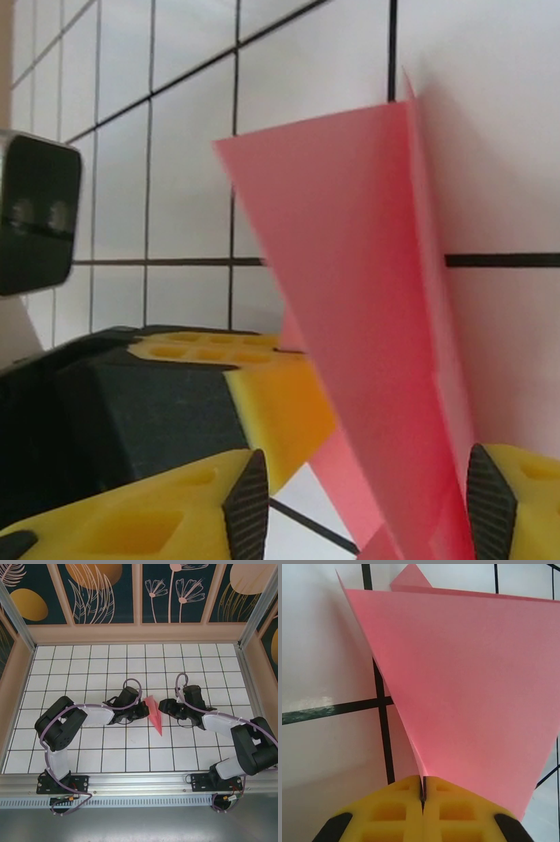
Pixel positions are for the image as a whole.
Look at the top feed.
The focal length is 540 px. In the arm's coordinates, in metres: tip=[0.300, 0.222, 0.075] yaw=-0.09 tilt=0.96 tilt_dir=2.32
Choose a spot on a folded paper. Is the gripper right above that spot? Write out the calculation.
Folded paper: pixel (357, 299)
Where the gripper would land: (550, 428)
Offset right in the image ≈ -0.024 m
Offset up in the image ≈ 0.033 m
Image right, in the arm's axes = (cos(yaw), sin(yaw)) = (cos(-0.09), sin(-0.09)) = (0.996, -0.090)
Image up, in the arm's axes = (-sin(yaw), cos(yaw)) = (0.090, 0.996)
Move = offset right · image right + offset up · image up = -0.024 · (0.996, -0.090) + 0.033 · (0.090, 0.996) = (-0.021, 0.035) m
Goal = tip + move = (0.300, 0.222) + (-0.021, 0.035) = (0.279, 0.257) m
Distance to move = √((-0.021)² + 0.035²) = 0.041 m
Lined up (within 0.02 m)? 0.041 ≥ 0.02, so no
